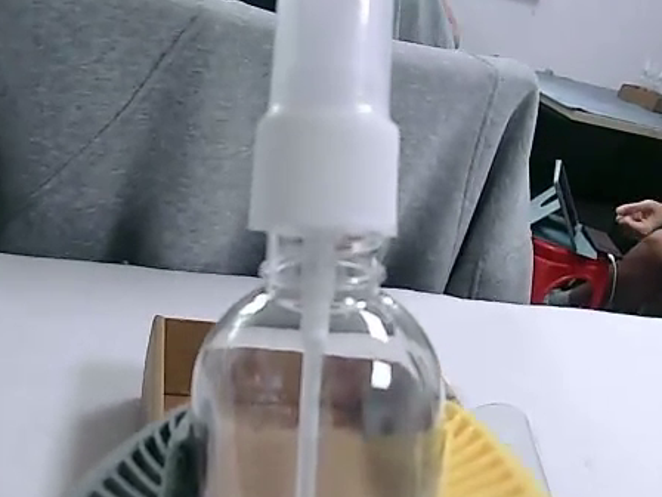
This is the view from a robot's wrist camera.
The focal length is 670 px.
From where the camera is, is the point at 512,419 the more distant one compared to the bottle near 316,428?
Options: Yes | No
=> Yes
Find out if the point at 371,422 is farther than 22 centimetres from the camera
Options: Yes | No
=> No
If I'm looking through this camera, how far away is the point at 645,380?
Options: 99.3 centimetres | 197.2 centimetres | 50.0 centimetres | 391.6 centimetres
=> 50.0 centimetres
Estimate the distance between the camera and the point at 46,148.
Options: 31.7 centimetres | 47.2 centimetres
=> 47.2 centimetres
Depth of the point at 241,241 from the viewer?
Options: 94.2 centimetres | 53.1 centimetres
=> 53.1 centimetres
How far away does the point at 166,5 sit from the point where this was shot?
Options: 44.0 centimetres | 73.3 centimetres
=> 44.0 centimetres
